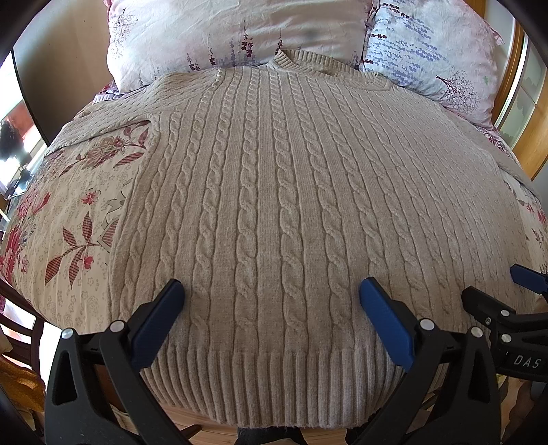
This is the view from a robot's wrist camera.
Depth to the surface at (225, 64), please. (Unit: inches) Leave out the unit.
11.6

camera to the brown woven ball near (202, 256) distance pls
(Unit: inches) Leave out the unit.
not in this picture

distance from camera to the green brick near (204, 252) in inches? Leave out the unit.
no green brick visible

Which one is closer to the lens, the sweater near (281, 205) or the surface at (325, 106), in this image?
sweater near (281, 205)

